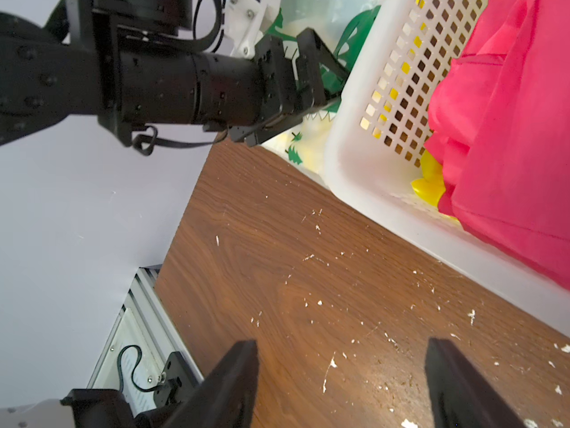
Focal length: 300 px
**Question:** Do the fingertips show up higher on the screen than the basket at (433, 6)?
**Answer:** No.

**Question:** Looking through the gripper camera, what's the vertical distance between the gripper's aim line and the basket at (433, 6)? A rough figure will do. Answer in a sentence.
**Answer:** In gripper coordinates, the vertical delta from the gripper's pointing axis to the basket at (433, 6) is 10 centimetres up.

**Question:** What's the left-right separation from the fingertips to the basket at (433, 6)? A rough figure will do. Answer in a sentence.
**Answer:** The lateral shift required before the jaws line up with the basket at (433, 6) is 8 centimetres to the right.

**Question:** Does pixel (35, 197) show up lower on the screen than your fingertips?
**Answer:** No.

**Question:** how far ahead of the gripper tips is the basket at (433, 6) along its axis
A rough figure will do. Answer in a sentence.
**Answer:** Moving straight along its axis, the tool tip reaches the level of the basket at (433, 6) after 21 centimetres.

